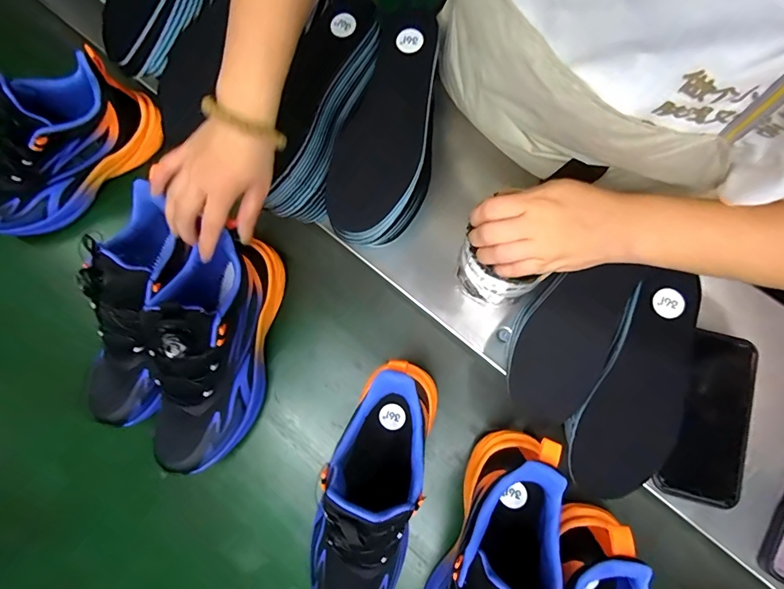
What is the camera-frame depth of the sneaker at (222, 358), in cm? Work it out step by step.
Edge pixels: (235, 242), (191, 473)
Real span parallel to the image plane ≈ 23.5 cm
Span in pixels = √((235 - 191)² + (473 - 242)²) = 235 px
Focal length ≈ 410 px
Distance from the camera = focal length × real span / span in pixels = 410 × 23.5 / 235 = 41.0 cm
